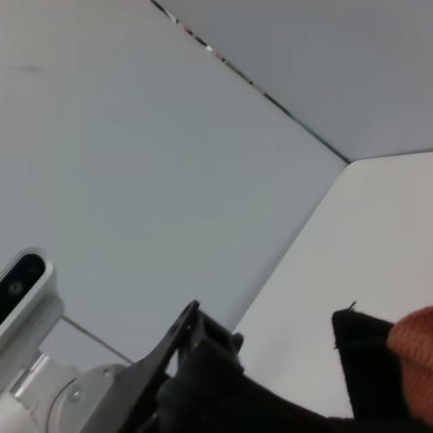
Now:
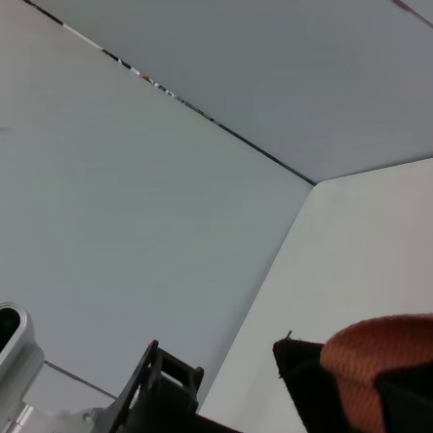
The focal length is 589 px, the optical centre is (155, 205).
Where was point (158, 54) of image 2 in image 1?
[205, 9]
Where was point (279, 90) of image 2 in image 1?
[328, 59]
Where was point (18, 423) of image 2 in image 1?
[31, 371]
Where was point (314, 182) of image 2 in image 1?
[349, 161]
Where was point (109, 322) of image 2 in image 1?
[124, 279]
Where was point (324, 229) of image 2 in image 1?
[354, 210]
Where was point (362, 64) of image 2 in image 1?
[423, 40]
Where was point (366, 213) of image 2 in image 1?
[402, 197]
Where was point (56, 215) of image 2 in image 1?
[81, 165]
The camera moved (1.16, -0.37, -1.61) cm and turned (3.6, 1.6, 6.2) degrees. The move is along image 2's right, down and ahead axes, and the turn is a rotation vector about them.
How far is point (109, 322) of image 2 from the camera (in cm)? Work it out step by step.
Match in image 1: (124, 279)
Lens distortion: small
With the camera's turn undone = (124, 279) rotated by (-3.6, -1.6, -6.2) degrees = (117, 321)
Shift in x = 117 - 109 = 8 px, too small to triangulate
Depth ≈ 78.4 cm
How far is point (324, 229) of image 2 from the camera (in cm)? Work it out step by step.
Match in image 1: (354, 210)
Lens distortion: small
With the camera's turn undone = (354, 210) rotated by (-3.6, -1.6, -6.2) degrees = (337, 226)
Shift in x = 337 - 324 = 13 px
Pixels from centre = 337 - 155 = 182 px
Depth = (focal length · move right - pixels from centre · move ahead) / shift = (589 · 1.16 - 182 · (-1.61)) / 13 = (683.24 - (-293.02)) / 13 = 976.26 / 13 = 75.1 cm
